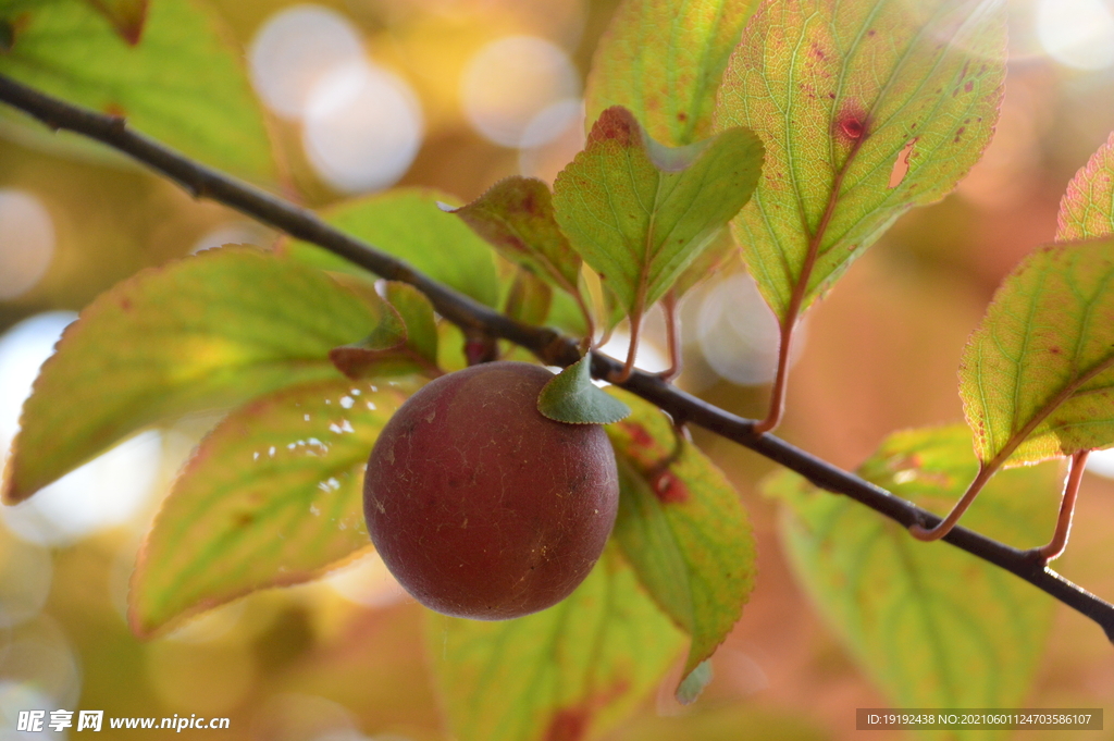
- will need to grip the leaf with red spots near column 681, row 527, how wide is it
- 0.6 inches
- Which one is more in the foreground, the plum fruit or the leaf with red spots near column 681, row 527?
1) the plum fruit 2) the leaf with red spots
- 1) the plum fruit
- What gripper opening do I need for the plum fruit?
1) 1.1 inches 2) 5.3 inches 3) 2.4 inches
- 1) 1.1 inches
